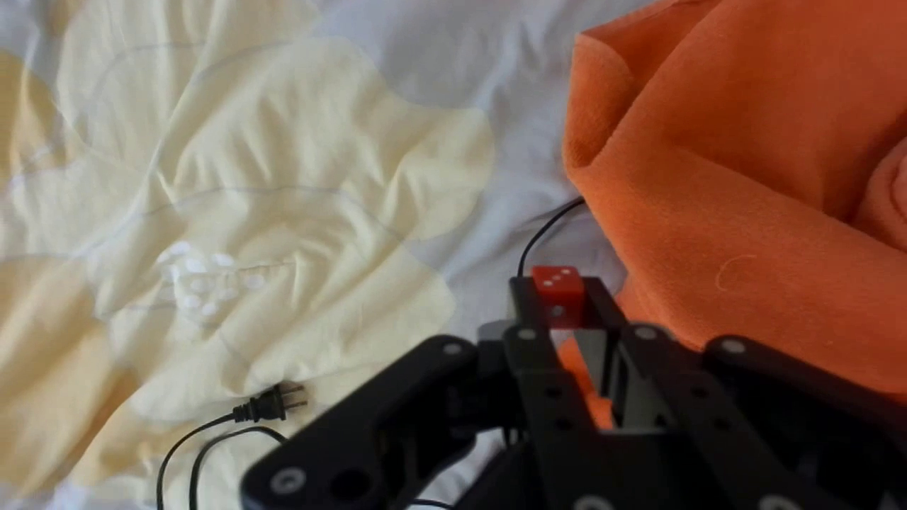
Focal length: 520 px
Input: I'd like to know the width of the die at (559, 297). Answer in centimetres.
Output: 1.4 cm
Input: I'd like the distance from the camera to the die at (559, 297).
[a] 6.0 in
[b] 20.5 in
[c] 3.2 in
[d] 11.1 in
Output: [a]
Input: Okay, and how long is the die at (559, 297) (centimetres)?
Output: 2.1 cm
